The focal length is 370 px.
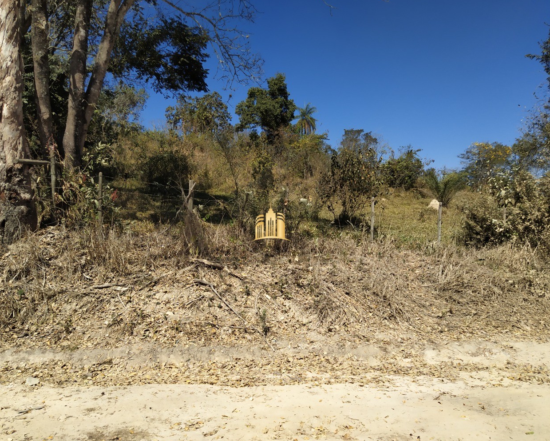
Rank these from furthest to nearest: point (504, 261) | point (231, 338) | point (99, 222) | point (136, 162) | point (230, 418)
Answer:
point (136, 162), point (504, 261), point (99, 222), point (231, 338), point (230, 418)

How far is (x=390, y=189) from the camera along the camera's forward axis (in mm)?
17687

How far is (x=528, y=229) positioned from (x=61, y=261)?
32.0 feet

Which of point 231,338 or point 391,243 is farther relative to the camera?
point 391,243

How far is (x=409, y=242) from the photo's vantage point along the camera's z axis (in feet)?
29.3

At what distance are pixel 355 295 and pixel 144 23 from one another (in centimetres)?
955

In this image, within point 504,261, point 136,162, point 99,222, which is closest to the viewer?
point 99,222

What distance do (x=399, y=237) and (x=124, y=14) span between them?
8011 mm

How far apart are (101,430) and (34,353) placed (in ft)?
7.17

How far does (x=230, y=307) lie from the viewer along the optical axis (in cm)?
610

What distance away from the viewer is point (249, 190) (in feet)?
26.8

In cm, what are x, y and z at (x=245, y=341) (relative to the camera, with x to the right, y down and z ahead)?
(-44, 181, 558)

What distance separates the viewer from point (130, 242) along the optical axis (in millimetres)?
6688

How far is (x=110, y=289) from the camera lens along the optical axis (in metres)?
6.05

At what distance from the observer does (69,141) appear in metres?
7.58

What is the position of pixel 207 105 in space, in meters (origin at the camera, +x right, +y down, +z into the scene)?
(-4.07, -6.97, 22.66)

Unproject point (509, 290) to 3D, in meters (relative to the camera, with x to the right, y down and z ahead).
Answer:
(4.70, 1.41, 7.52)

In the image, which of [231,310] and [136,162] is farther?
[136,162]

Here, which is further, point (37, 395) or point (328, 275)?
point (328, 275)

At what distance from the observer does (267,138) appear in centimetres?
2475

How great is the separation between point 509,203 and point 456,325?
4.11 m

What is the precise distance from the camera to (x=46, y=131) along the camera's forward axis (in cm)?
745

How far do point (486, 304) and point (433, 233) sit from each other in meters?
3.55
